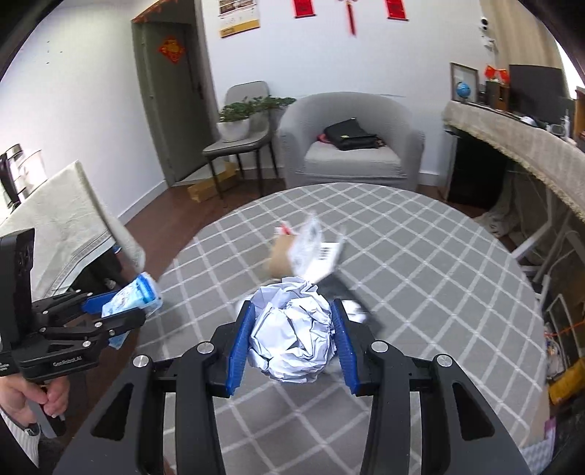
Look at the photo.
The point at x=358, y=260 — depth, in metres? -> 0.247 metres
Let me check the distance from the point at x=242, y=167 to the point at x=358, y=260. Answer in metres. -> 1.771 metres
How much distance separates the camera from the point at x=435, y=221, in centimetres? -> 28.5 centimetres
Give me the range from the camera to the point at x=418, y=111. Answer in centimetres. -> 117.0 centimetres
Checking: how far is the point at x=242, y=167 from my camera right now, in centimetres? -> 180.4 centimetres
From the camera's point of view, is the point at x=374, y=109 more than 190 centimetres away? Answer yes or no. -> No
